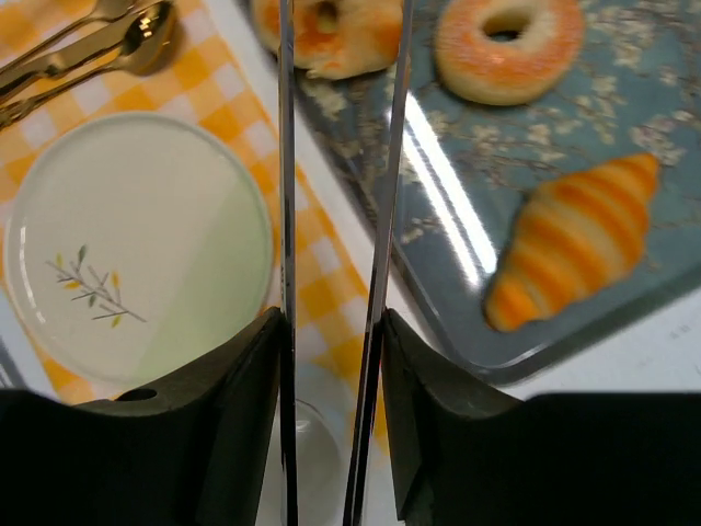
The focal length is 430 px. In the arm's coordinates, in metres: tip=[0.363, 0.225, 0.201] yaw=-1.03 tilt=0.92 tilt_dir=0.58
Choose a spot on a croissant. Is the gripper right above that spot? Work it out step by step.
Croissant: pixel (570, 247)
Going straight down, the gripper lands at: (353, 298)
Gap right in the image ≈ 0.140 m
Gap up in the image ≈ 0.036 m
Image right, in the arm's axes = (cos(yaw), sin(yaw)) = (cos(-1.03), sin(-1.03)) = (0.515, -0.857)
Image up, in the arm's axes = (-sin(yaw), cos(yaw)) = (0.857, 0.515)
Move = gap right × image right + gap up × image up = 0.140 × (0.515, -0.857) + 0.036 × (0.857, 0.515) = (0.103, -0.101) m
New position = tip + move = (0.363, 0.225) + (0.103, -0.101) = (0.466, 0.124) m
Length of the move = √(0.103² + (-0.101)²) = 0.144 m
Lined up (within 0.02 m)? 0.144 ≥ 0.02, so no
